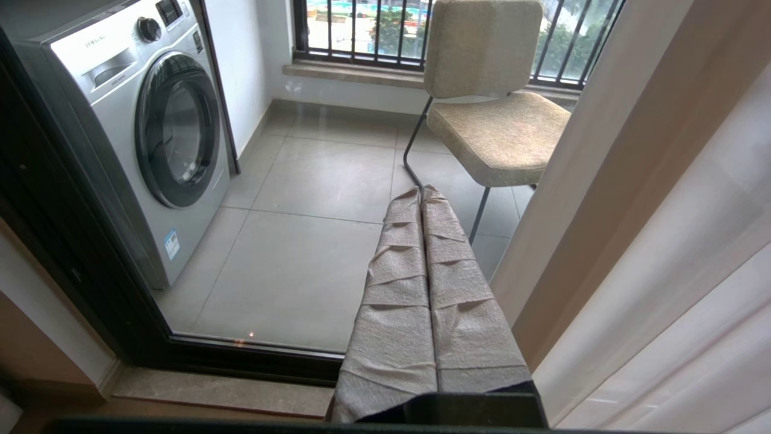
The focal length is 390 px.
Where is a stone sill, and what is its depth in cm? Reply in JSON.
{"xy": [229, 389], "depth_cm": 103.8}
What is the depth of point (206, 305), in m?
1.24
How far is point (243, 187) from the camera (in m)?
1.58
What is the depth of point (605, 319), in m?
0.53
